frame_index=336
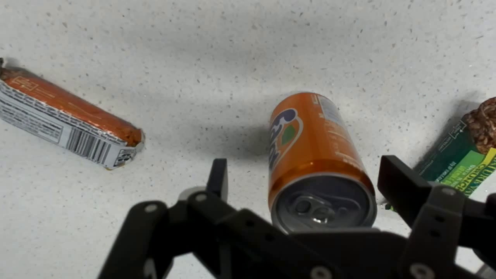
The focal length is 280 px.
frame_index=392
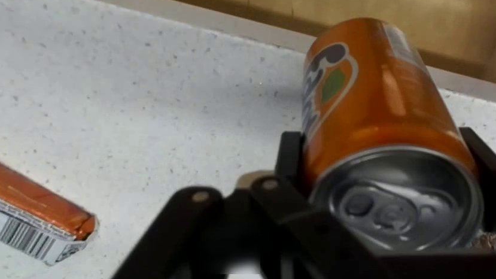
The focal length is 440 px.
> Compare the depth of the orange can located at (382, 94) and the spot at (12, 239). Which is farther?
the spot at (12, 239)
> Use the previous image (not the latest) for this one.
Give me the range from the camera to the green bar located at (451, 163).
216mm
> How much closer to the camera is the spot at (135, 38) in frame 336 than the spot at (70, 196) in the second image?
106mm
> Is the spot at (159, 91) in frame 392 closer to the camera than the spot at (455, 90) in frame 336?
no
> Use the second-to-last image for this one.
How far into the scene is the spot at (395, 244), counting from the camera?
91mm
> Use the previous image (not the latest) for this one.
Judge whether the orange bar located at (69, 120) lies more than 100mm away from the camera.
yes
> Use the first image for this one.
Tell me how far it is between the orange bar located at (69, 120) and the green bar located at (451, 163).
296mm
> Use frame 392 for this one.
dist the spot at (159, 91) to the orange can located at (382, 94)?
163mm
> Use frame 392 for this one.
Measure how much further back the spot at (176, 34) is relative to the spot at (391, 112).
118mm
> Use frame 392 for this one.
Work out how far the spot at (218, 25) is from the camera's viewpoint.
249mm
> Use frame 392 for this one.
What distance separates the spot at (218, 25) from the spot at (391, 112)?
145mm
